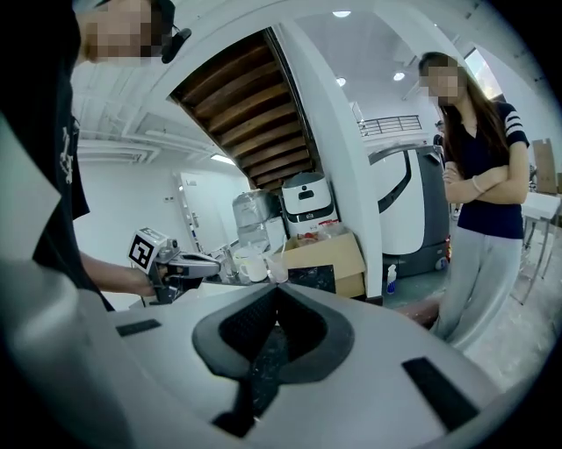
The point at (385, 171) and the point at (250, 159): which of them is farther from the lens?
the point at (250, 159)
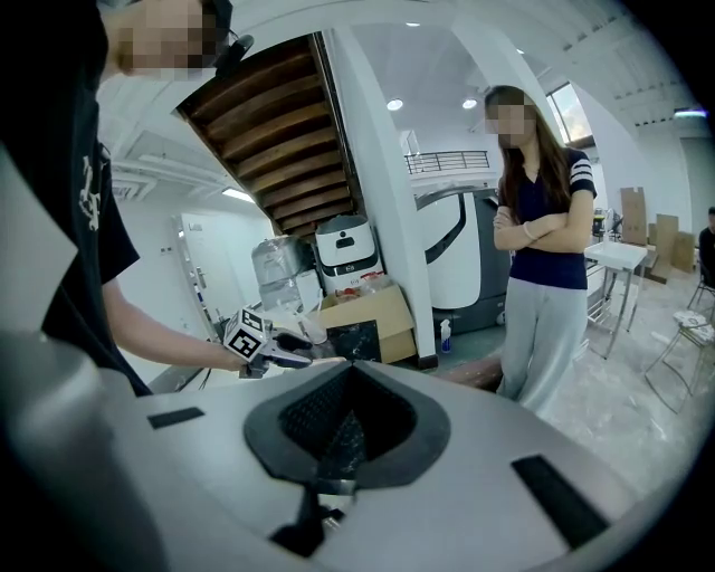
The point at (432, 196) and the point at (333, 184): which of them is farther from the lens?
the point at (333, 184)
